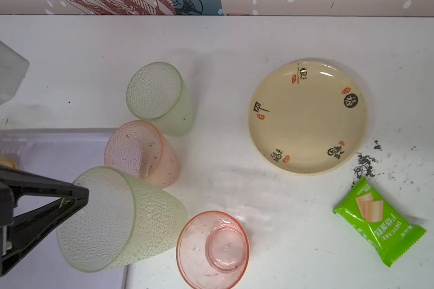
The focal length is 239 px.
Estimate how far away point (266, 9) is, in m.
0.385
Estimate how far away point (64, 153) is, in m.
0.381
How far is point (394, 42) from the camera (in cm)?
32.9
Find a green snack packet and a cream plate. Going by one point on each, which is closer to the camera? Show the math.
Green snack packet: at (379, 223), depth ~ 26.5 cm
Cream plate: at (307, 116), depth ~ 32.4 cm
Depths: 26.5 < 32.4
Closer to the camera: green snack packet
